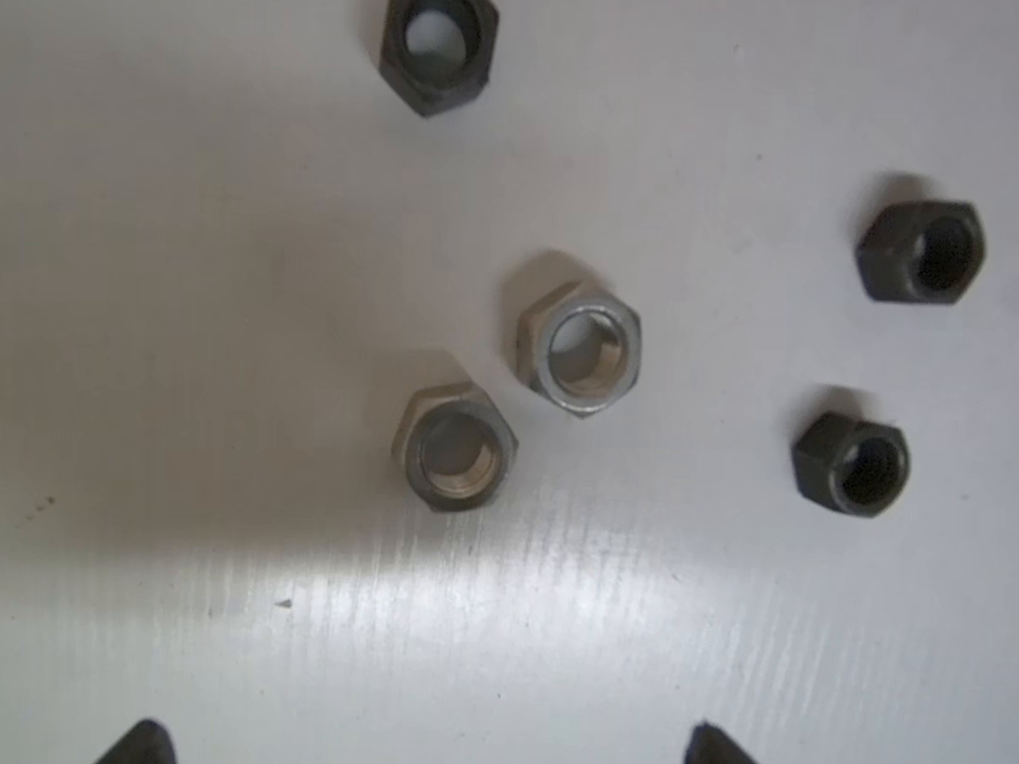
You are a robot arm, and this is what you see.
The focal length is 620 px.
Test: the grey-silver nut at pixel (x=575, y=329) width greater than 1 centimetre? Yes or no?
Yes.
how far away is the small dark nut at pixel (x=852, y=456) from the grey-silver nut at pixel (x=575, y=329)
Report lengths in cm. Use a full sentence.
As the crow flies, the grey-silver nut at pixel (x=575, y=329) to the small dark nut at pixel (x=852, y=456) is 7.3 centimetres.
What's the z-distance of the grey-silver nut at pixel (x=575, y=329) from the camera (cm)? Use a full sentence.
The camera's distance to the grey-silver nut at pixel (x=575, y=329) comes out to 13.5 centimetres.
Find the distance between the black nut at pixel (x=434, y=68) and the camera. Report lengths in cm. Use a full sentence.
The black nut at pixel (x=434, y=68) lies at roughly 12.3 centimetres from the camera.
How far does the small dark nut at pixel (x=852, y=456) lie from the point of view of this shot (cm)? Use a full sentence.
Relative to the camera, the small dark nut at pixel (x=852, y=456) sits at a depth of 14.5 centimetres.
